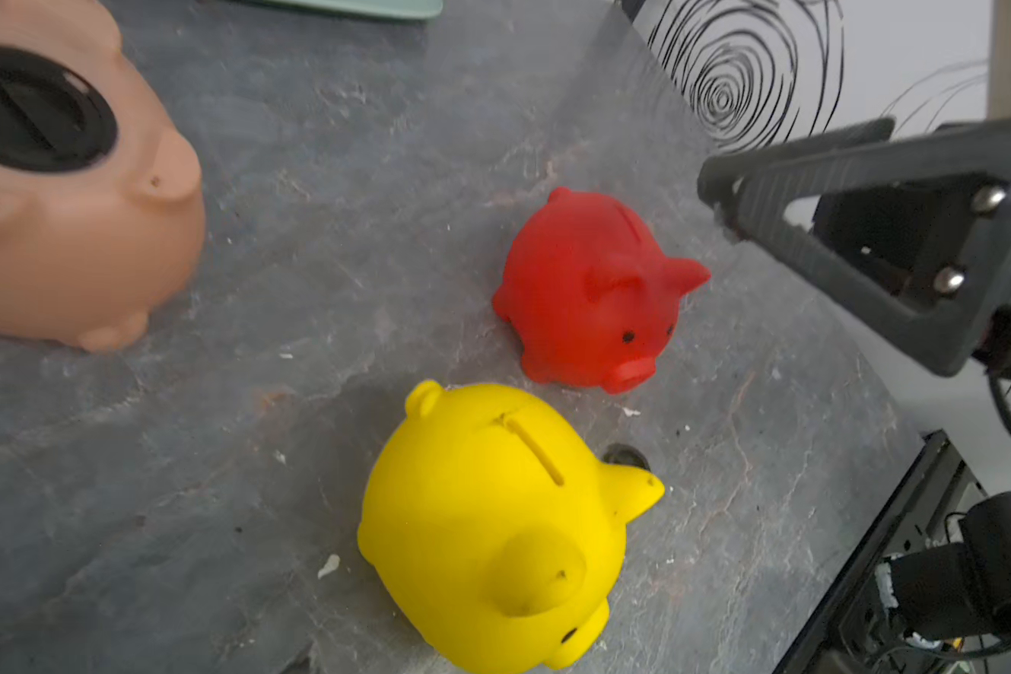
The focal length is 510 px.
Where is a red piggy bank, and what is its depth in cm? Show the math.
Location: (591, 290)
Opposite edges: (509, 252), (667, 343)
Size in pixels = sqrt((667 - 509)^2 + (343 - 252)^2) = 182 px
Physical size ≈ 10.9 cm
Depth = focal length * physical size / size in pixels = 510 * 10.9 / 182 = 30.5 cm
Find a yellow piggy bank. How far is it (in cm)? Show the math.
Location: (494, 516)
Opposite edges: (372, 470), (610, 587)
Size in pixels = sqrt((610 - 372)^2 + (587 - 470)^2) = 265 px
Physical size ≈ 10.3 cm
Depth = focal length * physical size / size in pixels = 510 * 10.3 / 265 = 19.8 cm
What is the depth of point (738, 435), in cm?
43.3
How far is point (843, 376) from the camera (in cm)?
57.8
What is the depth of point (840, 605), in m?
0.40
